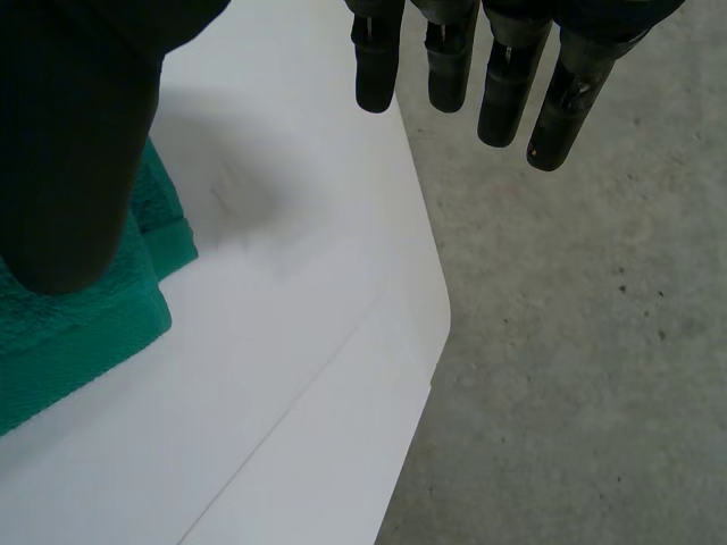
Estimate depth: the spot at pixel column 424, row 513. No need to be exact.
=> roughly 763 millimeters
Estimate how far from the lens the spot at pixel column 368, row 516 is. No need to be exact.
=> roughly 296 millimeters
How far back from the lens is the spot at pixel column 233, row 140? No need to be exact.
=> roughly 233 millimeters
